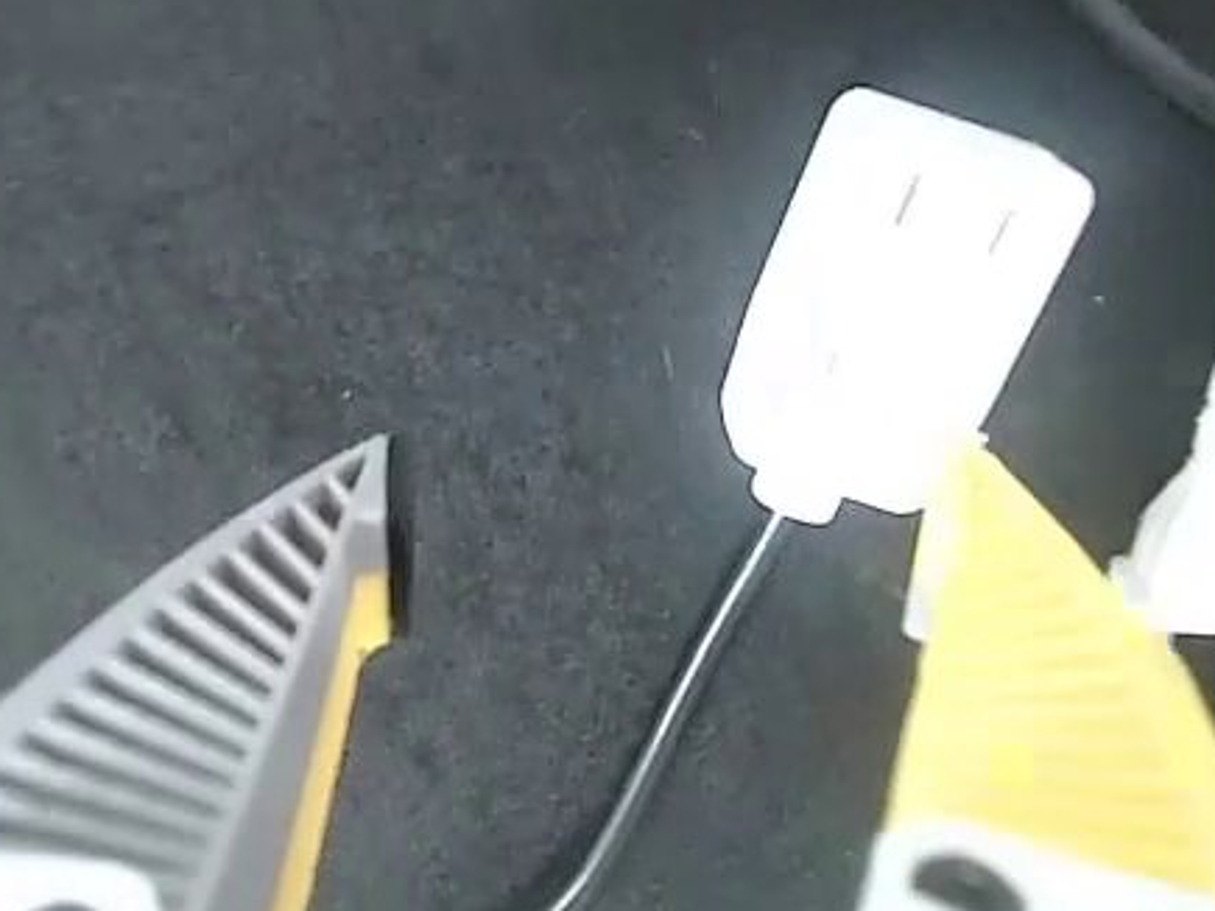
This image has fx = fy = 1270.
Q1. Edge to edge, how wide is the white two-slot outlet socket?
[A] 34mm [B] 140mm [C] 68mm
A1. [A]

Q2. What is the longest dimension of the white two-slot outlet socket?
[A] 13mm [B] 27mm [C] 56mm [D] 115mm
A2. [C]

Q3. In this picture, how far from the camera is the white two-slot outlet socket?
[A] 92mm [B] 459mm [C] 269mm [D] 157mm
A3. [D]

